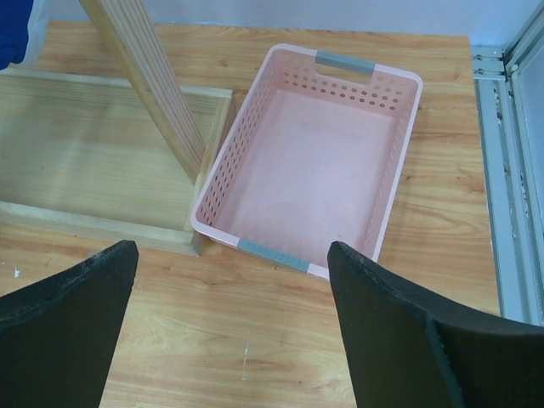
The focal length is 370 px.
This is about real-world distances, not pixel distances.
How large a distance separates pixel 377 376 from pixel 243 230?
401 mm

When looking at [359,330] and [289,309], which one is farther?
[289,309]

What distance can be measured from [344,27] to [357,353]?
0.625 m

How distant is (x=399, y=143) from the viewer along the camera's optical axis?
0.471 meters

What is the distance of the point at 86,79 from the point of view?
0.543m

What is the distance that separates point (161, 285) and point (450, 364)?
44.5cm

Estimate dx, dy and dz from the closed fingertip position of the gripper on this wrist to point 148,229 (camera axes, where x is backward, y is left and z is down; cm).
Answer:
(-29.3, 13.6, 1.3)

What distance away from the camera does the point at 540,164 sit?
1.829 feet

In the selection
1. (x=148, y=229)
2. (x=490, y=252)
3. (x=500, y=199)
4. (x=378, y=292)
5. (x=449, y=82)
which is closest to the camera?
(x=378, y=292)

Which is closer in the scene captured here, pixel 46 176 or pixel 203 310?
pixel 203 310

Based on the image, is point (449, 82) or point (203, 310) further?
point (449, 82)

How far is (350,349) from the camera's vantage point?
122 mm

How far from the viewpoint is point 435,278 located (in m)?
0.464

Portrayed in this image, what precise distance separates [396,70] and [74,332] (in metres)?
0.496

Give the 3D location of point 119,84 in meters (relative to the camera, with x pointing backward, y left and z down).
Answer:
(-0.537, 0.232, -0.181)

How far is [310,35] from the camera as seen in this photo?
62.7cm

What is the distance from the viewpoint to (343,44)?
2.025 ft

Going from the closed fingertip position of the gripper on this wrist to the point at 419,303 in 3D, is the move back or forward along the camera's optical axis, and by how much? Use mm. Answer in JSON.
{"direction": "back", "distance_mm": 62}

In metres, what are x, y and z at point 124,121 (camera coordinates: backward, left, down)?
(-0.563, 0.234, -0.132)

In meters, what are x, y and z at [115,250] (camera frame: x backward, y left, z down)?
(-0.126, 0.056, 0.016)

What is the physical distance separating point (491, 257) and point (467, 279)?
4.5 cm

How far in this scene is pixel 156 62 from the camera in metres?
0.307

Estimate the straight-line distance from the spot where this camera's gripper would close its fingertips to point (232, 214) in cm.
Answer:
35.5

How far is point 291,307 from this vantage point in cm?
45.3

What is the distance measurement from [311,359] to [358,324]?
348mm

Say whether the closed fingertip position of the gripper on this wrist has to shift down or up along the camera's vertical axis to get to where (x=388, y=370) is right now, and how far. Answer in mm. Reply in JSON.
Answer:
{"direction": "down", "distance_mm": 21}

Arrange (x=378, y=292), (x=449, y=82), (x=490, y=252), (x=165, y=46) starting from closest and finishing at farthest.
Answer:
(x=378, y=292)
(x=490, y=252)
(x=449, y=82)
(x=165, y=46)
